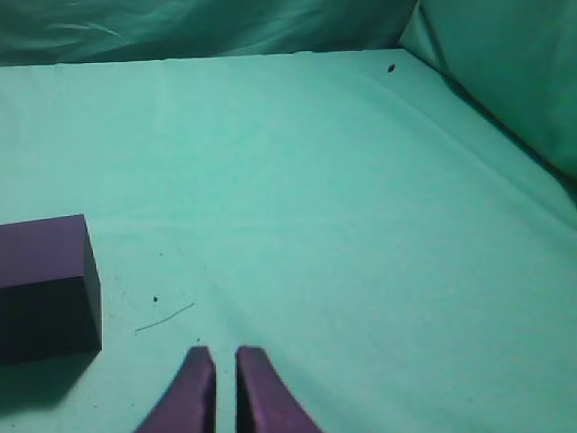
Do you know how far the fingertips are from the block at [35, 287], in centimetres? 18
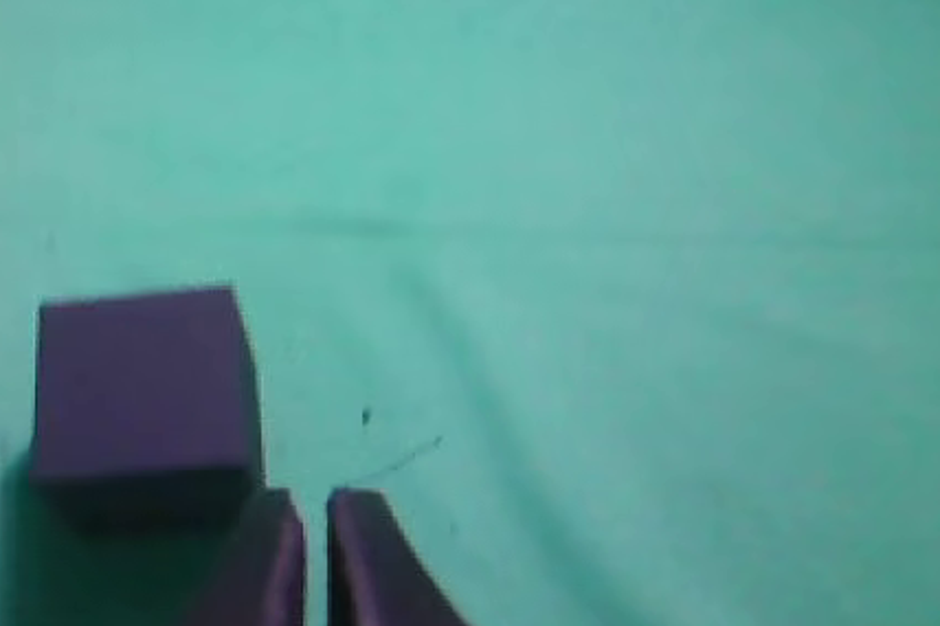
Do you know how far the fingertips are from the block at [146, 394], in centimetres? 18
